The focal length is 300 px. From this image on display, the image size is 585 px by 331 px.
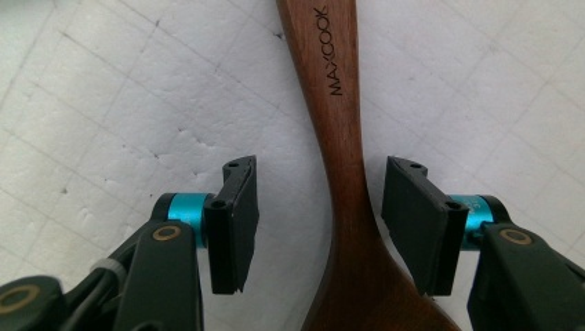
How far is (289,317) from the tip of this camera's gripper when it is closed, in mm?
53

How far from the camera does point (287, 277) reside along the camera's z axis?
113mm

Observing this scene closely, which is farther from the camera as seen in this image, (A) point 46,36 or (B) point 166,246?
(A) point 46,36

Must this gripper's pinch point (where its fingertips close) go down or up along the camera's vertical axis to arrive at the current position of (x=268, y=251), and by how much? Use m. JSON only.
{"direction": "down", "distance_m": 0.024}

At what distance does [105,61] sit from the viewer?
0.099 meters

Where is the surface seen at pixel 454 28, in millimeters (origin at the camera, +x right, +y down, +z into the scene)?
(54, -46, 98)

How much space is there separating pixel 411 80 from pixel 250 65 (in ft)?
0.179

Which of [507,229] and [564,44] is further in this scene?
[564,44]

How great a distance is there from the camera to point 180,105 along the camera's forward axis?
4.00 inches

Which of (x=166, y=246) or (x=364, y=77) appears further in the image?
(x=364, y=77)

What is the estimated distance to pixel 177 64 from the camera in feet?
0.325

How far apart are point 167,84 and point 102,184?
0.043m

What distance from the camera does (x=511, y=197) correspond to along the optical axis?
0.109 meters

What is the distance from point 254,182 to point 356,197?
29 mm

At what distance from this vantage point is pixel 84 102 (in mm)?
101

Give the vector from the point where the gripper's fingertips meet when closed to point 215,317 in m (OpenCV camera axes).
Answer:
(-0.039, 0.052, 0.002)

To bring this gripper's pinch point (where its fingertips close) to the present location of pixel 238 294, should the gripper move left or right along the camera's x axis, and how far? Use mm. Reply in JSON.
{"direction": "left", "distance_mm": 30}

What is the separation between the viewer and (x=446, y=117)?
0.340ft

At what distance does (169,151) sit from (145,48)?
3.4 cm

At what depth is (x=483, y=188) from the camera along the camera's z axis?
0.354 ft

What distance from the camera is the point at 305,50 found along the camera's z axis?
0.078 meters

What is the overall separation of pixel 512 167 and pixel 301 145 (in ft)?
0.251

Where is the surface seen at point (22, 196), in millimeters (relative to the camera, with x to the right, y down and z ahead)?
(-96, 11, 106)

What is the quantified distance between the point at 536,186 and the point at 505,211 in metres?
0.050

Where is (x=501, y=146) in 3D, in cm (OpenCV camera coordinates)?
(7.4, -0.7, 10.6)
